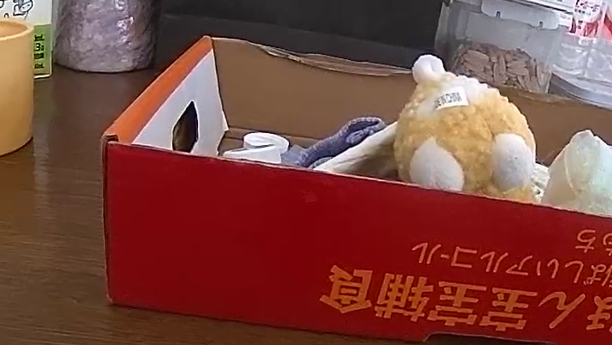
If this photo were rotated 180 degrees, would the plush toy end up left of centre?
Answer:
yes
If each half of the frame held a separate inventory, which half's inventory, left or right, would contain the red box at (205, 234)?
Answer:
left
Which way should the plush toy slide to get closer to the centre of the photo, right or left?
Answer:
left
